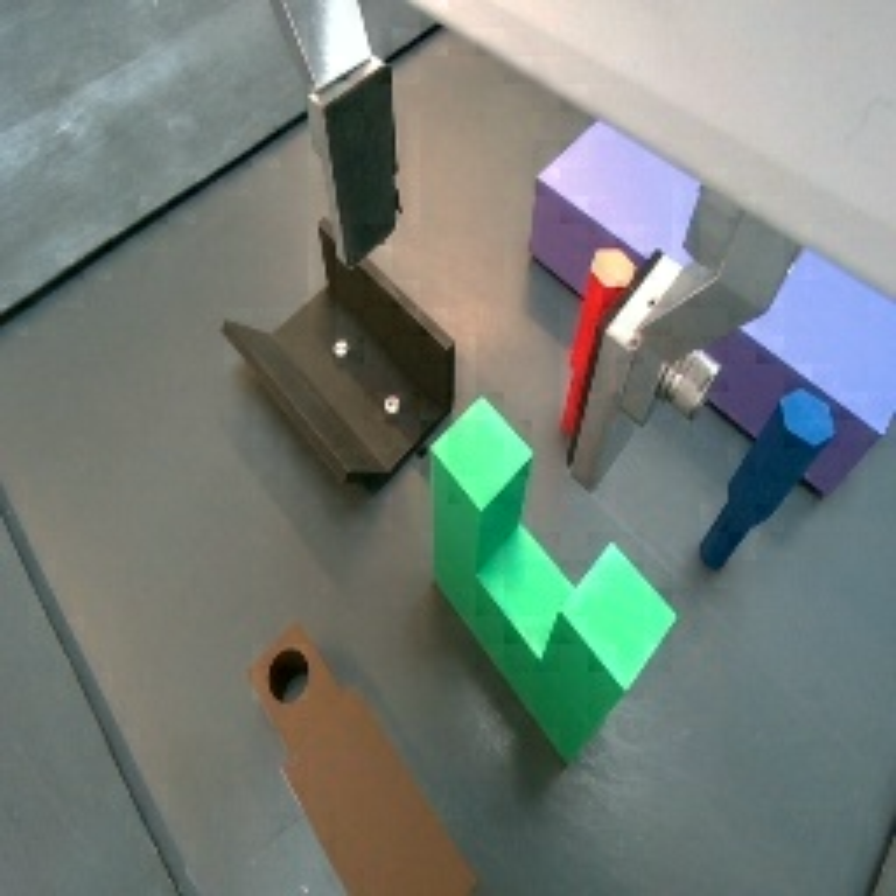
> What's the camera depth reading for the fixture? Reply in plain English.
About 36.5 centimetres.
> Estimate the real-world distance between the blue peg @ x=750, y=474 and the fixture @ x=355, y=369. Reply in plain English.
Roughly 23.5 centimetres.
> What length does the blue peg have? Reply in plain English.
Looks like 9.9 centimetres.
